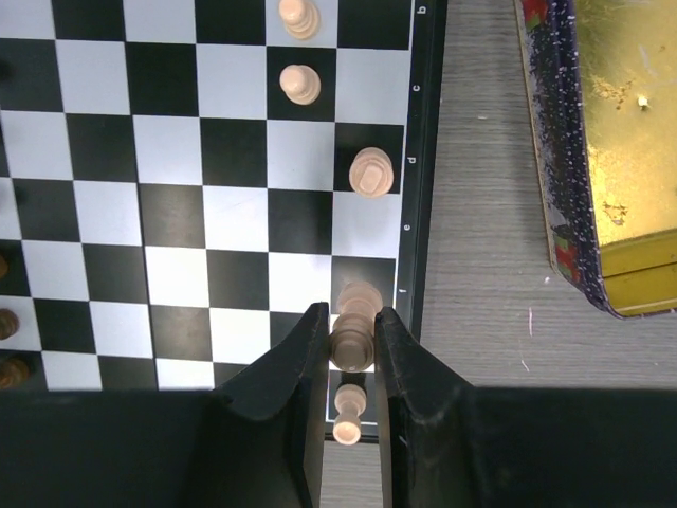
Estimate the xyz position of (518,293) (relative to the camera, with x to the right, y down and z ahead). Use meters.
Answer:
(0.097, 0.021, 0.240)

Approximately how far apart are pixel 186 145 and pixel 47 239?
0.09m

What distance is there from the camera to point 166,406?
0.110 ft

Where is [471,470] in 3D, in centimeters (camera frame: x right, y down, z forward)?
(1.0, 1.6, 3.3)

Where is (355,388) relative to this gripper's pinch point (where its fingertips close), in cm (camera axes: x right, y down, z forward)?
(0.5, 4.8, 8.2)

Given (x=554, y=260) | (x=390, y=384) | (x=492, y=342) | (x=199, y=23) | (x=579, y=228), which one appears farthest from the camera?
(x=492, y=342)

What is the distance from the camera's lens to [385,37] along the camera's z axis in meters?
0.20

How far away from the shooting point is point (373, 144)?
21.1 centimetres

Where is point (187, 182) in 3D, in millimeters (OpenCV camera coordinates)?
(-72, -34, 224)

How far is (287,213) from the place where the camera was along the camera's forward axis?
0.733ft

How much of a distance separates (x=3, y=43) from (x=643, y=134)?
0.982 ft

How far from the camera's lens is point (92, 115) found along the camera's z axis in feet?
0.72

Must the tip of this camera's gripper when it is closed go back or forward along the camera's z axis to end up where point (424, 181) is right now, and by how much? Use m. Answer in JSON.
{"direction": "forward", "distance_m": 0.065}

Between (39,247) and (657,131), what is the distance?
12.20 inches

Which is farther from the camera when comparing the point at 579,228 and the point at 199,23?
the point at 199,23

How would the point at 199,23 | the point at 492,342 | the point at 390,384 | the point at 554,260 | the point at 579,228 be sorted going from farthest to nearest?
the point at 492,342 > the point at 554,260 > the point at 199,23 > the point at 579,228 > the point at 390,384

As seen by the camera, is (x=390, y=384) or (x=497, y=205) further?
(x=497, y=205)

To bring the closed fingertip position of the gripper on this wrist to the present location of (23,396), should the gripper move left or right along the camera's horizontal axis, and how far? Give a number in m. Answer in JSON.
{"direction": "left", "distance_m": 0.027}

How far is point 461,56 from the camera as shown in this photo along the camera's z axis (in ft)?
0.70

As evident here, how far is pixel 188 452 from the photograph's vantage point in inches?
1.34

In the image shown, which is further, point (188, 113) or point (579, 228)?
point (188, 113)

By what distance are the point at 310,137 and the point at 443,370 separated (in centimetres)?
15.1

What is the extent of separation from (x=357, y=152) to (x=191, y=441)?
0.621 ft

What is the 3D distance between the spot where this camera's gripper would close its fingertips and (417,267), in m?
0.09

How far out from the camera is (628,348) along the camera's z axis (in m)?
0.24

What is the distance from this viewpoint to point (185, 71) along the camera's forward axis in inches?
8.29

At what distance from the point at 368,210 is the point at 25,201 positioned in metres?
0.17
